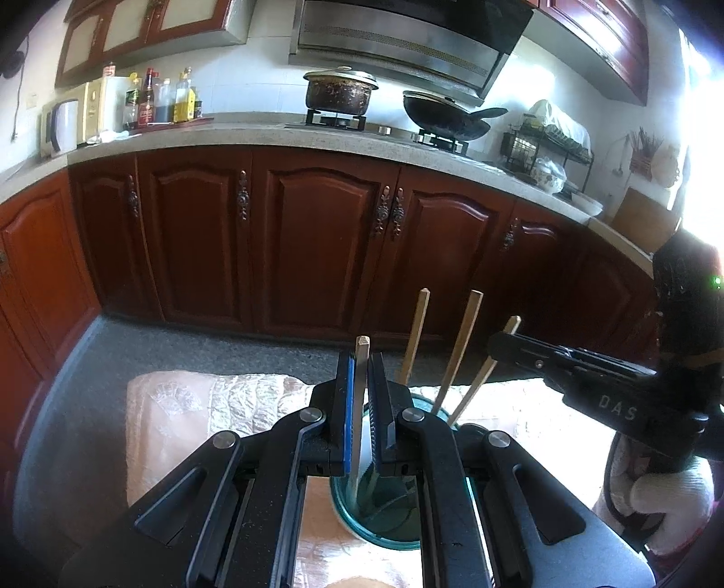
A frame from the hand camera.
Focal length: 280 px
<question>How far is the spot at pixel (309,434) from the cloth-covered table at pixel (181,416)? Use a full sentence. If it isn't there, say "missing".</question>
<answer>The distance from the spot at pixel (309,434) to the cloth-covered table at pixel (181,416) is 10.1 inches.</answer>
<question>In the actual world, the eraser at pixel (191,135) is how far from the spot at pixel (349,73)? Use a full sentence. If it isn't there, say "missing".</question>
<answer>missing</answer>
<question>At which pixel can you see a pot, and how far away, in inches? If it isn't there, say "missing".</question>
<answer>(339,92), 27.1 inches</answer>
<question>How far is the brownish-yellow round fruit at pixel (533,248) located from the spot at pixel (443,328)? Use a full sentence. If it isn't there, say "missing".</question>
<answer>missing</answer>
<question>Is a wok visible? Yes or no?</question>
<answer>Yes</answer>
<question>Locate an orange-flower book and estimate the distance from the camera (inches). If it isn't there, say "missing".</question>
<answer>missing</answer>
